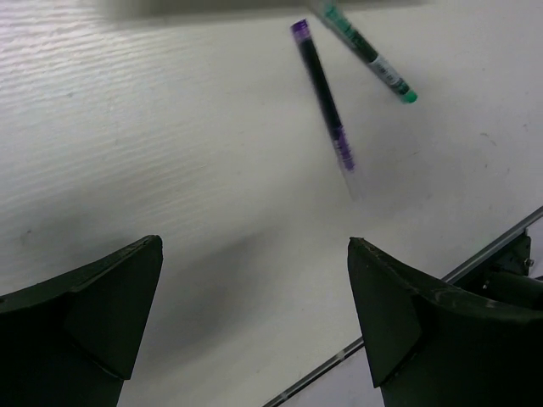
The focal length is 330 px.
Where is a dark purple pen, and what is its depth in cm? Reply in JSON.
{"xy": [300, 29], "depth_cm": 21.7}
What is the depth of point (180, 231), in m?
0.210
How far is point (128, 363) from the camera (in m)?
0.115
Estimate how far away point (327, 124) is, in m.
0.248
